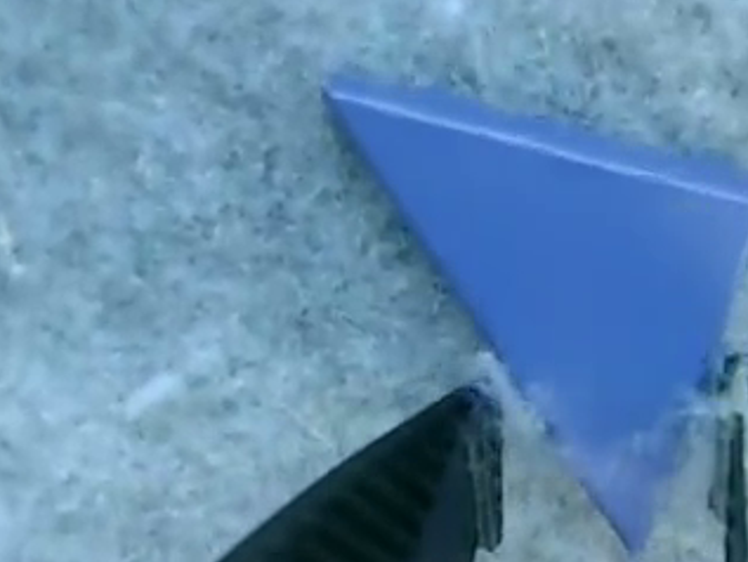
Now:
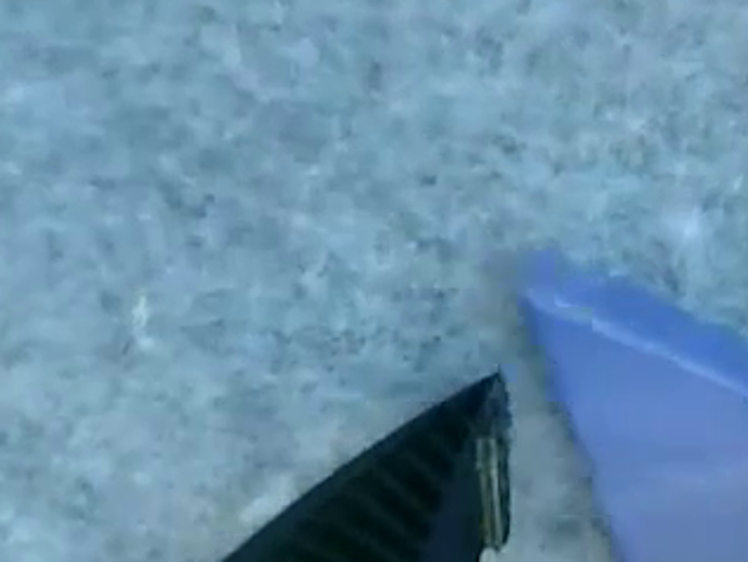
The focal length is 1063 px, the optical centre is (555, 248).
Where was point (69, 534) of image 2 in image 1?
[5, 502]
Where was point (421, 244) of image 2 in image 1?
[231, 106]
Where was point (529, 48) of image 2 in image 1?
out of view
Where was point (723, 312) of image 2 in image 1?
[531, 100]
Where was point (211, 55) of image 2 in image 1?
out of view
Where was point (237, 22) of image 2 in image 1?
out of view
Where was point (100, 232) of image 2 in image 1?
out of view
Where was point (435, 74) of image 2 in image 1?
out of view
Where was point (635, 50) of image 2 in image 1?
out of view
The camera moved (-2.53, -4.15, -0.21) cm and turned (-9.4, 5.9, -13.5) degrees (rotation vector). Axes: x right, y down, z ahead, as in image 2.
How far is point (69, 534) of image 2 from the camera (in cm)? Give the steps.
Same point in image 1: (5, 502)
Lens distortion: small
With the camera's turn undone = (5, 502) rotated by (9.4, -5.9, 13.5) degrees = (-158, 181)
Shift in y = 181 − 534 = -353 px
Pixels from centre = 181 − 248 = -67 px
Depth = (focal length × move down − pixels from centre × move ahead) / shift = (1063 × (-4.15) − (-67) × (-0.21)) / (-353) = (-4411.45 − 14.07) / (-353) = -4425.52 / (-353) = 12.5 cm
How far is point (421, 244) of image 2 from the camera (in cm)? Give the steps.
Same point in image 1: (231, 106)
Lens distortion: small
With the camera's turn undone = (231, 106) rotated by (9.4, -5.9, 13.5) degrees = (159, -177)
Shift in y = -177 − 244 = -421 px
Pixels from centre = -177 − 248 = -425 px
Depth = (focal length × move down − pixels from centre × move ahead) / shift = (1063 × (-4.15) − (-425) × (-0.21)) / (-421) = (-4411.45 − 89.25) / (-421) = -4500.7 / (-421) = 10.7 cm
